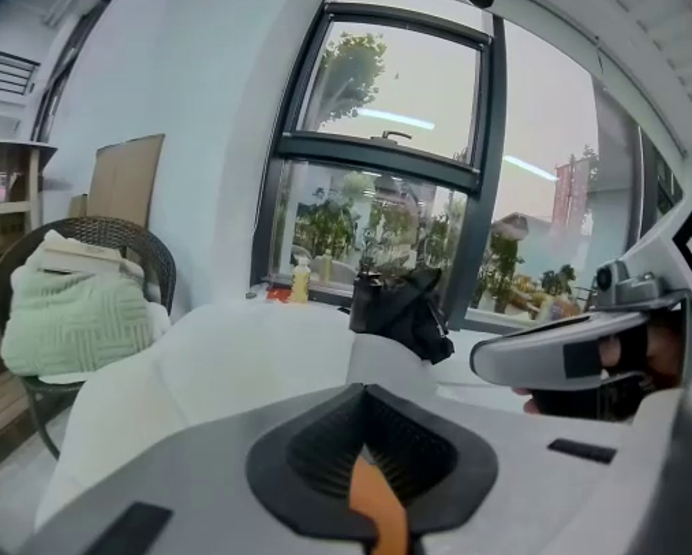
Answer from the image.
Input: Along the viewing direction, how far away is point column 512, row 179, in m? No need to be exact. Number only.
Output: 0.74
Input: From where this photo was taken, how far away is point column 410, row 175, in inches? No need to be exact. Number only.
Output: 32
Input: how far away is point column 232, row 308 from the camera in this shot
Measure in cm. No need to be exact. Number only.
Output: 45
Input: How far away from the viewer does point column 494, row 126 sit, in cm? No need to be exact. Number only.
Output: 65
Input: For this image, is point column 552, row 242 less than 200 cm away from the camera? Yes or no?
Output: Yes
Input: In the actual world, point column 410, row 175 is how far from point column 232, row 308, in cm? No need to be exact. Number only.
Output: 82
